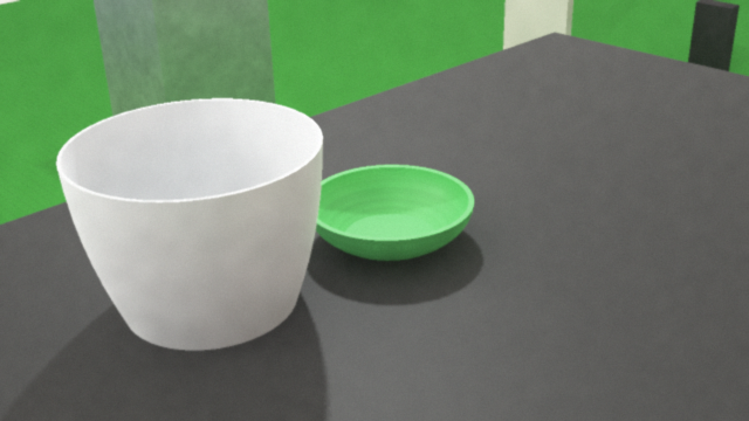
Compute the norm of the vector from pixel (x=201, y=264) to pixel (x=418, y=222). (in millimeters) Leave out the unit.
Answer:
262
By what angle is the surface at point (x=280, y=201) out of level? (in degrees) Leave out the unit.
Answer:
87
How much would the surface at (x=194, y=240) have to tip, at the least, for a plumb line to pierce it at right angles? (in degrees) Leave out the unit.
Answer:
84
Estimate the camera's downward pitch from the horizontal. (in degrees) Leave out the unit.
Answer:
27
